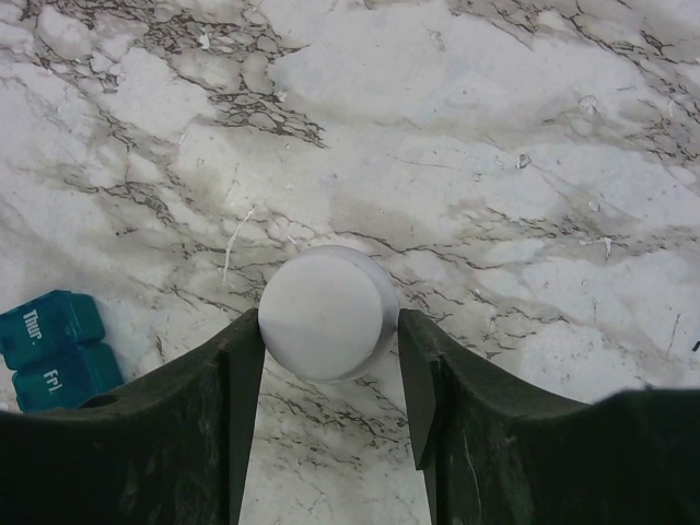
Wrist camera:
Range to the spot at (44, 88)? 9 in.
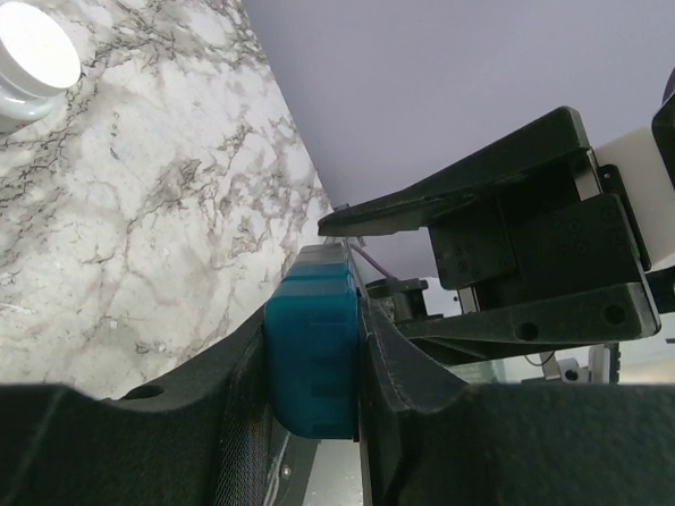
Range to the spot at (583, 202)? 7 in.
